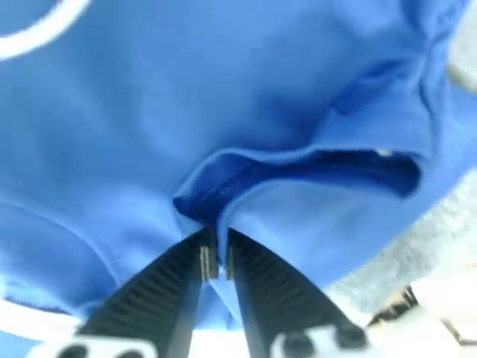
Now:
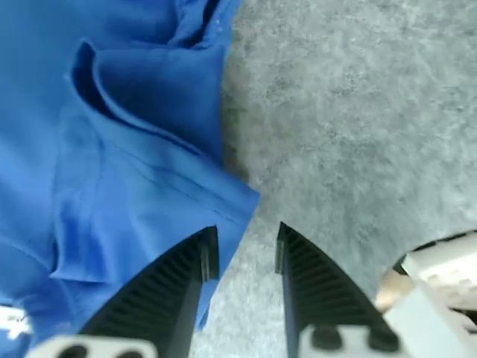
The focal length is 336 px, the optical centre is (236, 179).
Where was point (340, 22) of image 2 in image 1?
out of view
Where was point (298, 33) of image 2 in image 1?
[453, 65]
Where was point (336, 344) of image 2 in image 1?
on the gripper
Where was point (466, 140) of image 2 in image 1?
out of view
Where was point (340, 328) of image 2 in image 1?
on the gripper
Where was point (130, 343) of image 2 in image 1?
on the gripper
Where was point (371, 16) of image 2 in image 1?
out of view
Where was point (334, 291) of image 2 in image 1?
on the gripper
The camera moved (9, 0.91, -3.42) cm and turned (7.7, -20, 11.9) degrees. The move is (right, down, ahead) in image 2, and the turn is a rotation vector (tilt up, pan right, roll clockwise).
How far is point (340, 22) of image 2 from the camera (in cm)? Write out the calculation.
Match in image 1: out of view, so can't triangulate
Depth by eye ≈ 13.4 cm
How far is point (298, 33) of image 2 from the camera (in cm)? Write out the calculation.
Match in image 1: (453, 65)
Lens distortion: small
Without the rotation = (453, 65) rotated by (-7.7, 20, -11.9) degrees = (618, 15)
Parallax in x = 618 - 298 = 320 px
Pixels from centre = 618 - 236 = 382 px
Depth = (focal length · move right - pixels from centre · move ahead) / parallax = (336 · 9 - 382 · (-3.42)) / 320 = (3024 - (-1306.44)) / 320 = 4330.44 / 320 = 13.5 cm
